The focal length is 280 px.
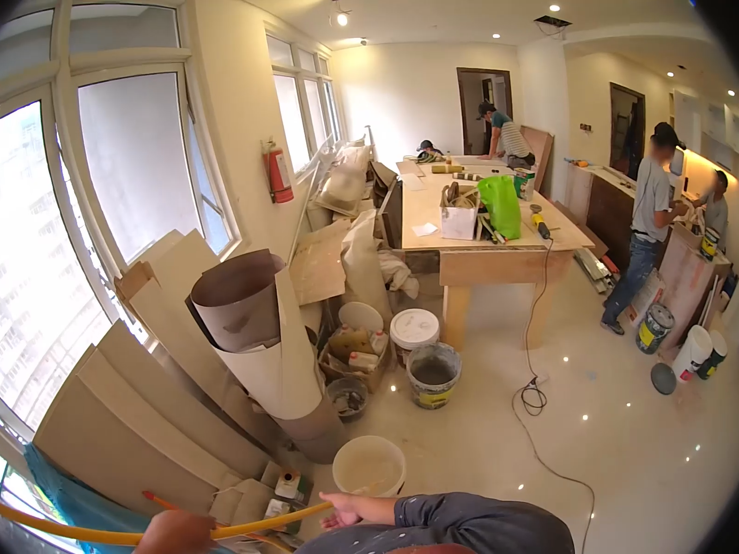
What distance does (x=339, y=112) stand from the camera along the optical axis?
4014 mm

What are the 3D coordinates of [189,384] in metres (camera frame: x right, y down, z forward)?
(-0.758, 0.459, 0.963)

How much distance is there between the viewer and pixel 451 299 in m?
1.522

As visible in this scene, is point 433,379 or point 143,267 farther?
point 433,379

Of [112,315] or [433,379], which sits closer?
[112,315]

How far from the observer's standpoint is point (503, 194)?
1.286m

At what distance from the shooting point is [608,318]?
1625 mm

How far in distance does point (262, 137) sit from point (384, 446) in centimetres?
190.0

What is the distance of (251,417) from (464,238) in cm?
148.1

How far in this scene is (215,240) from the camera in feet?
4.985

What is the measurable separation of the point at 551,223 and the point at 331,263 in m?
1.364

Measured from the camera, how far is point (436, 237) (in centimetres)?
152.9

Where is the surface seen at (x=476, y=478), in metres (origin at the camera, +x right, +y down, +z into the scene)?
(0.554, 1.008, 1.082)

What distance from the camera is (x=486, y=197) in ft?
4.698

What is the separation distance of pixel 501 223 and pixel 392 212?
4.467 feet

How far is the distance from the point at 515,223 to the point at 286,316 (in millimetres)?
1232

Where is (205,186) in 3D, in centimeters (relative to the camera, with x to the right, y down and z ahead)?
(-91.7, -51.3, 134.3)

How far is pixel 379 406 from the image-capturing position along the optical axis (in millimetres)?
1574

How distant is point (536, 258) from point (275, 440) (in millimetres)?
1857

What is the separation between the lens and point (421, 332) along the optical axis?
1.617m
